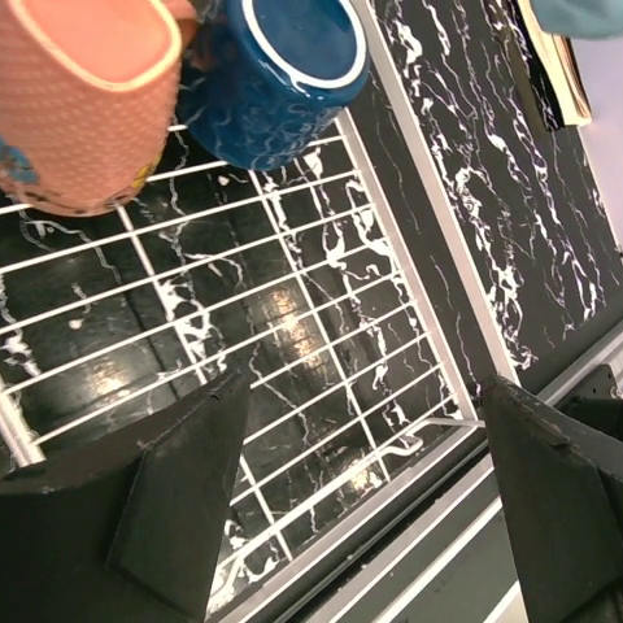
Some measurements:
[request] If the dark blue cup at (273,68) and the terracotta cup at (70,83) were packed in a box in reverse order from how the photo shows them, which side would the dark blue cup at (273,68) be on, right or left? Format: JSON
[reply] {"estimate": "left"}
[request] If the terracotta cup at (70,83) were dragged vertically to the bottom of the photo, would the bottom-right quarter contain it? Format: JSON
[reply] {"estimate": "no"}
